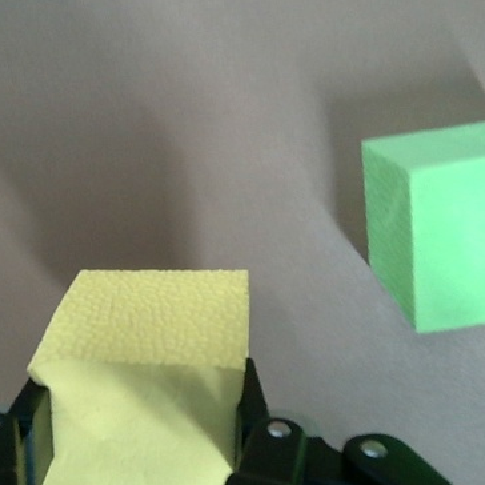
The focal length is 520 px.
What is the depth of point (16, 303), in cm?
26.2
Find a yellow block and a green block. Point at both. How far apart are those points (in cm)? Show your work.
Yellow block: pixel (139, 360), depth ~ 12.8 cm
Green block: pixel (483, 209), depth ~ 16.9 cm
Gap across the image ~ 11.6 cm
Depth gap = 16.9 - 12.8 = 4.1 cm
Distance = sqrt(gap across the image**2 + depth gap**2) = sqrt(11.6**2 + 4.1**2) = 12.3 cm
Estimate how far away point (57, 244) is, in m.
0.251
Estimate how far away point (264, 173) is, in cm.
23.4
